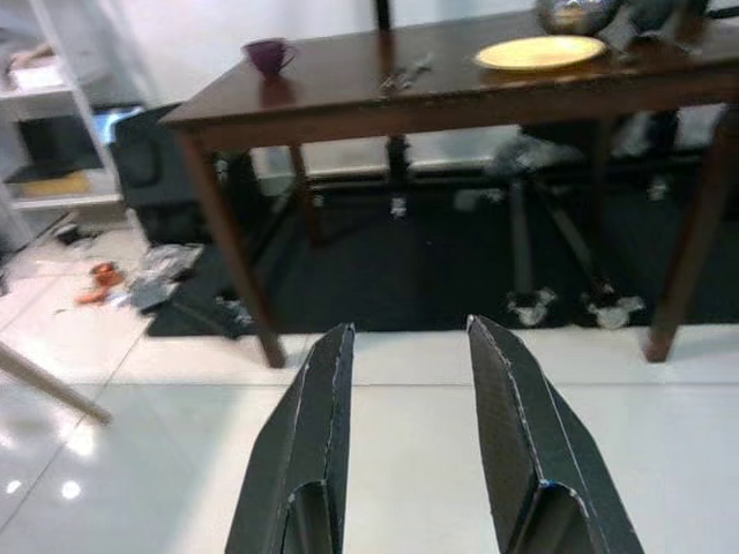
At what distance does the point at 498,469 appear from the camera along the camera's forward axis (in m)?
0.082

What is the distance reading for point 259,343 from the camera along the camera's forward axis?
1116 mm

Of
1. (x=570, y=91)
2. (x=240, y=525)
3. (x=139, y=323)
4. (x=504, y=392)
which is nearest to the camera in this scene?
(x=240, y=525)

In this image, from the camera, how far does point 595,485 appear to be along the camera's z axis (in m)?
0.065

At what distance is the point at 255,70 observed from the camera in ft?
3.351

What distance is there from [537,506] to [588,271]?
1.148 m

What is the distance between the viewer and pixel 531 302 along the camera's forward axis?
1.115 metres

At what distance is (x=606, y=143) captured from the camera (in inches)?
51.56

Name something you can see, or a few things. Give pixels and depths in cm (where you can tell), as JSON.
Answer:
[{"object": "dark rug", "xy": [462, 271]}, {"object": "purple cup", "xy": [268, 54], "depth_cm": 94.5}, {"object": "yellow plate", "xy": [539, 52], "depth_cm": 80.3}, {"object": "dark wooden table", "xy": [381, 97], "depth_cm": 75.2}]

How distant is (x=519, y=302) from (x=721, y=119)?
1.755 feet

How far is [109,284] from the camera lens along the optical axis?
1521 mm

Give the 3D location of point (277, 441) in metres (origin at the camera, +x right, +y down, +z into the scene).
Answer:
(-0.015, 0.026, 0.075)

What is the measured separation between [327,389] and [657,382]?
108.4 cm

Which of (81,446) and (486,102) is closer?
(486,102)

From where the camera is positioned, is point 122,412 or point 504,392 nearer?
point 504,392

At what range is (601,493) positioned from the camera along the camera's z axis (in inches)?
2.51

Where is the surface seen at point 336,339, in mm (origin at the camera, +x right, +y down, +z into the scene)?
(-8, 14, 98)
